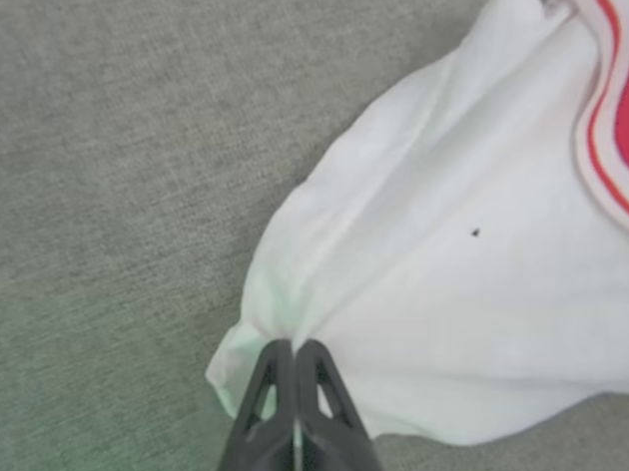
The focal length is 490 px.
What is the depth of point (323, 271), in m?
0.12
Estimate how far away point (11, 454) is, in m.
0.11
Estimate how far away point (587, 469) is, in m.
0.14
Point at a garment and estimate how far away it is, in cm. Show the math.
Position in the image: (612, 212)
Edges: (542, 4), (619, 391)
Apparent span = sqrt((619 - 542)^2 + (391 - 4)^2) = 395 px
Physical span: about 12.3 cm
Distance = focal length * physical span / apparent span = 490 * 12.3 / 395 = 15.3 cm
